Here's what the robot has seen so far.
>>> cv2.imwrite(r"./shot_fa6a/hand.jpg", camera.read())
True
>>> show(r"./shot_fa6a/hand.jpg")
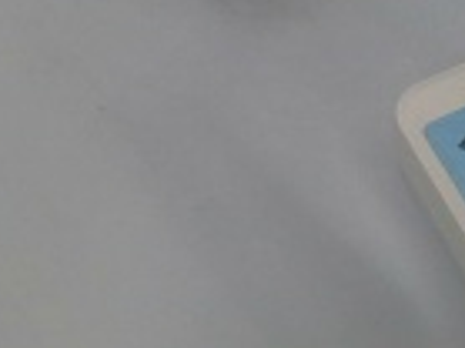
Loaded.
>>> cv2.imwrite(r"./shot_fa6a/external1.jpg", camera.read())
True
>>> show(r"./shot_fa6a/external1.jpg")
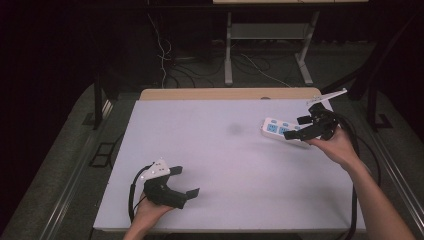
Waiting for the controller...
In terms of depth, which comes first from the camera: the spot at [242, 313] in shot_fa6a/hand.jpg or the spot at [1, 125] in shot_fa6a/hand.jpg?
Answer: The spot at [242, 313] in shot_fa6a/hand.jpg, it seems.
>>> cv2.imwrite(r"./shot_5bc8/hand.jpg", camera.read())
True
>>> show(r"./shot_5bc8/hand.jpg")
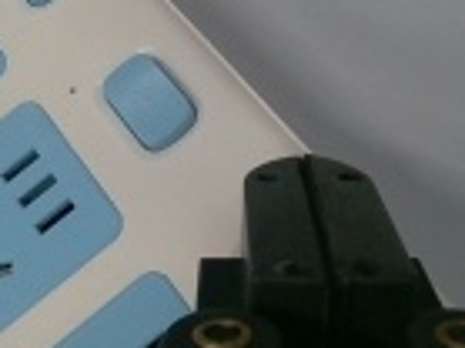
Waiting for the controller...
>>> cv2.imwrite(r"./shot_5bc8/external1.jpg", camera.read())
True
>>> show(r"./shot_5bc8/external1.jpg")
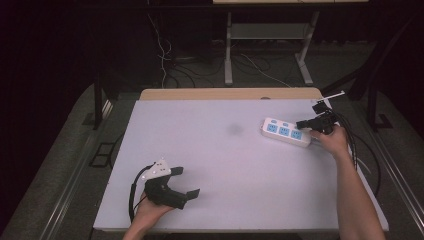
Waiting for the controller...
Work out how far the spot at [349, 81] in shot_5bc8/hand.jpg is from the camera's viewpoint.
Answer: It's roughly 15.4 centimeters from the lens.
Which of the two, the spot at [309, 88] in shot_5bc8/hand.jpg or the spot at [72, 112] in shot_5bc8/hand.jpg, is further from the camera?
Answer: The spot at [309, 88] in shot_5bc8/hand.jpg is deeper.
